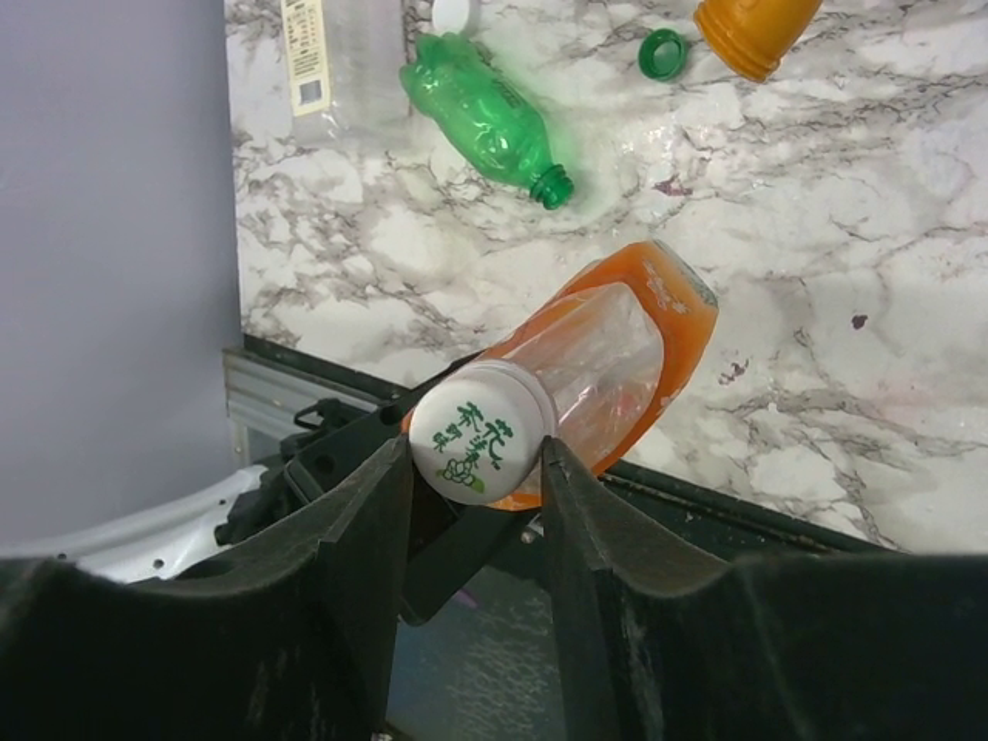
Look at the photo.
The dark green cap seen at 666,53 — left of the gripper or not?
No.
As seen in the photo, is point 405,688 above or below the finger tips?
Below.
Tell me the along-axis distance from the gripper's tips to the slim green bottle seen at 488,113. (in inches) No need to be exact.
13 in.
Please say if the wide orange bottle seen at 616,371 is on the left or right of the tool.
Right.
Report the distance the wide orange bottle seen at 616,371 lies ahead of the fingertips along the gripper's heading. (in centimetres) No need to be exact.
3 cm.
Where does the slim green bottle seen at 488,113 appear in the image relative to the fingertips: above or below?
Above.
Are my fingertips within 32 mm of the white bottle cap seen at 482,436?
Yes.
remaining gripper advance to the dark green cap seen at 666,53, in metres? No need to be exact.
0.33 m.
